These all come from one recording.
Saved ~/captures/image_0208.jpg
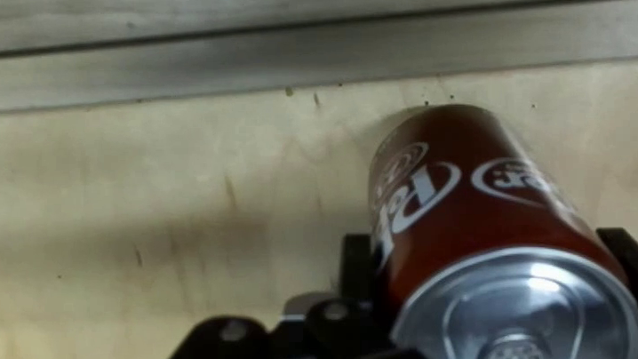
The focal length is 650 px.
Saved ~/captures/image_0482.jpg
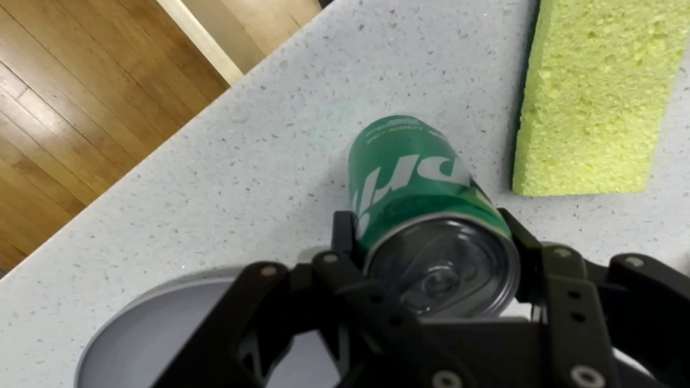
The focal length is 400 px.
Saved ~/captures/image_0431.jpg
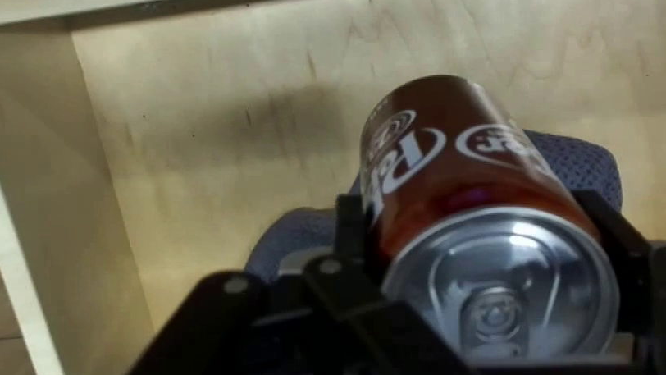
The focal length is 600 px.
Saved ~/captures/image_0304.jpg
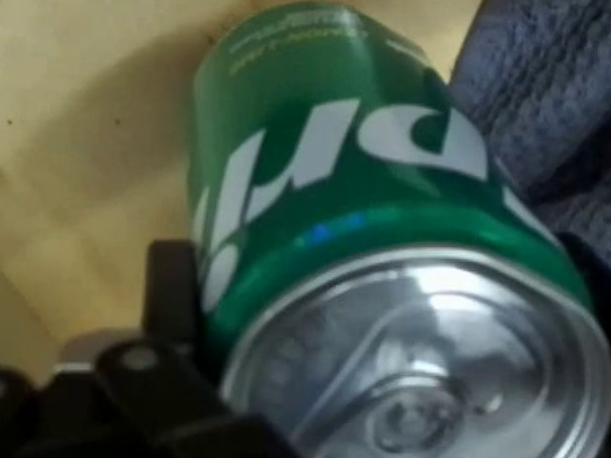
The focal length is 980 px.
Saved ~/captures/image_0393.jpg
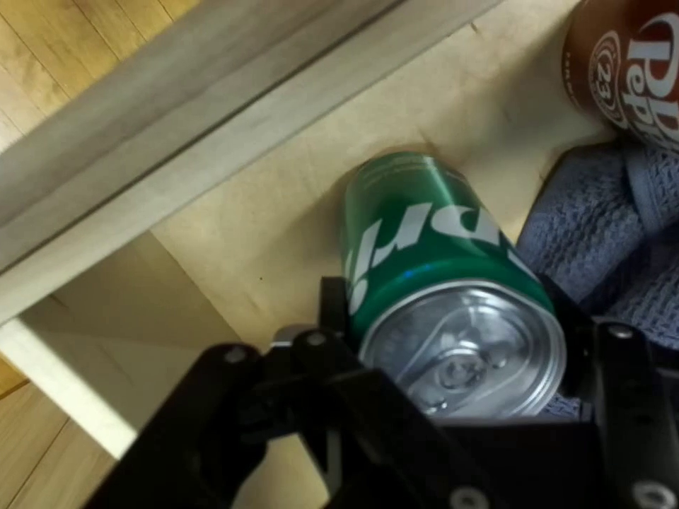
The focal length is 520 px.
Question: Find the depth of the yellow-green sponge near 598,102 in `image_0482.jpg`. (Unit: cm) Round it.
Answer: 20 cm

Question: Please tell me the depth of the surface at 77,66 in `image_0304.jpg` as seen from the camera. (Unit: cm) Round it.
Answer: 26 cm

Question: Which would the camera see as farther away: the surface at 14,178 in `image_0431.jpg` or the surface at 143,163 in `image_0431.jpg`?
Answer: The surface at 143,163 in `image_0431.jpg`

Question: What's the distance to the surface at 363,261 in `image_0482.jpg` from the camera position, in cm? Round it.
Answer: 14 cm

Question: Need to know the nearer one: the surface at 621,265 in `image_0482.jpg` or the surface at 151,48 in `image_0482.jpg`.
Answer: The surface at 621,265 in `image_0482.jpg`

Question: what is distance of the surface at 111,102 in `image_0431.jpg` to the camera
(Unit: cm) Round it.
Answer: 34 cm

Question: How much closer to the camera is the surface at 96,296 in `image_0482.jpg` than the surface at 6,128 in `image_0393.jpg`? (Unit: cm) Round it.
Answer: 74 cm

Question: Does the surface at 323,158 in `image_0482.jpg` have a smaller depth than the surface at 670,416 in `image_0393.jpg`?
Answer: No

